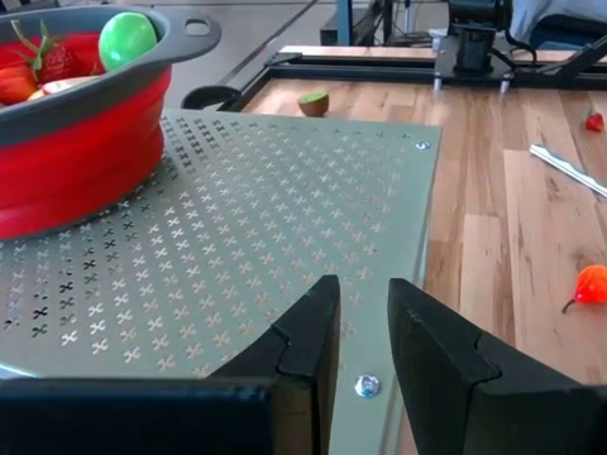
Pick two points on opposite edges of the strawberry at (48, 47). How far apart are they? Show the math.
Real span ≈ 2.6 cm
Edge pixels: (28, 60), (60, 40)
Apparent span = √((60 − 28)² + (60 − 40)²) = 38 px
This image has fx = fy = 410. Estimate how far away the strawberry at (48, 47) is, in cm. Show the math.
Depth = focal length × real span ÷ apparent span = 410 × 2.6 ÷ 38 = 28.1 cm
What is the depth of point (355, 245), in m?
0.20
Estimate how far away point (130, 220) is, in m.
0.23
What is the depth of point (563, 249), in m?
0.40
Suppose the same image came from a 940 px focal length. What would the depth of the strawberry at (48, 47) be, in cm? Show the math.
Depth = focal length × real span ÷ apparent span = 940 × 2.6 ÷ 38 = 64.3 cm
